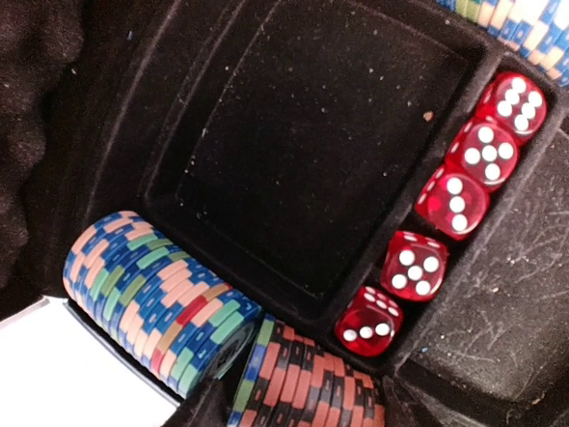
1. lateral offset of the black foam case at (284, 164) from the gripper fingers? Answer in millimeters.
Left by 6mm.
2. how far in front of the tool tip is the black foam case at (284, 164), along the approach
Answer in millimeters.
40mm.
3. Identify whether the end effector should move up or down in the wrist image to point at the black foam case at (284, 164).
Up.
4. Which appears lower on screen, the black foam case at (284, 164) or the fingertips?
The fingertips.
